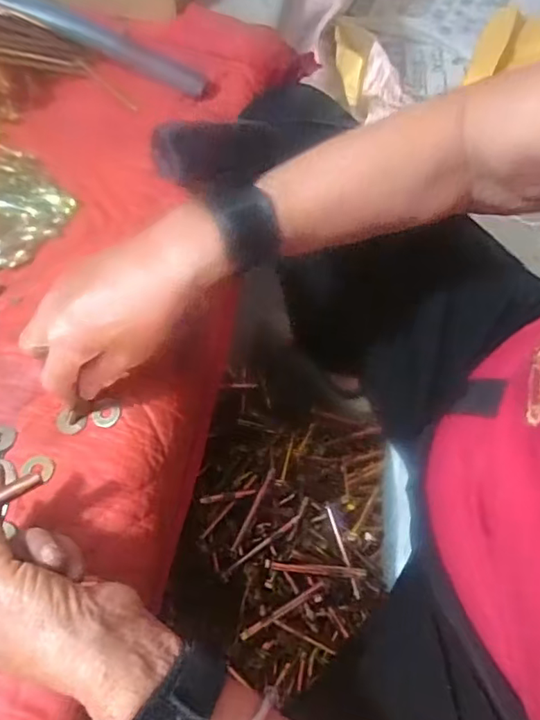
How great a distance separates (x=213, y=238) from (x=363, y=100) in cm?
103.7

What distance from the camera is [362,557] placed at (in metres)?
0.630

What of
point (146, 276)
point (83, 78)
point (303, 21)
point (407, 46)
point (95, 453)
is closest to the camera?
point (146, 276)

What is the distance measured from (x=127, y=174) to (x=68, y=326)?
0.259m

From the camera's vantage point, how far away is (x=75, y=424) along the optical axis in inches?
15.78

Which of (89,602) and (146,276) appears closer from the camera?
(89,602)

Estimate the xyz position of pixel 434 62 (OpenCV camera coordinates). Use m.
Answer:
(0.375, -0.675, 1.288)

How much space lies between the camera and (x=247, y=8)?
0.680 metres

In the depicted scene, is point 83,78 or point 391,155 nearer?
point 391,155

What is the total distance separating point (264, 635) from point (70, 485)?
33.2 centimetres

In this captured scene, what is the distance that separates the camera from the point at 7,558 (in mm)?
274

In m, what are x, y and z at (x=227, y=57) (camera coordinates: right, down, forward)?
(-0.046, -0.328, 0.607)

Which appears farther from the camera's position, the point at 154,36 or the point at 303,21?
the point at 303,21

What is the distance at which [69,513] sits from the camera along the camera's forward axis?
36.4cm

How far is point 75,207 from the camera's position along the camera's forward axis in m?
0.499

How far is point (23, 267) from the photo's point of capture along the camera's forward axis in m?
0.472

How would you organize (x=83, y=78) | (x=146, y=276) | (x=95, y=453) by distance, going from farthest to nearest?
(x=83, y=78)
(x=95, y=453)
(x=146, y=276)

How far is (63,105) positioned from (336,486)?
534 millimetres

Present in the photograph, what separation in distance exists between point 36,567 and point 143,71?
0.508 m

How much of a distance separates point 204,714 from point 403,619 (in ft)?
0.600

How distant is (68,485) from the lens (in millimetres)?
371

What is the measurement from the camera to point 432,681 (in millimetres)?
354

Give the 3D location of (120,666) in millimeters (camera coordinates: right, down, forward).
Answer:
(-69, 142, 251)
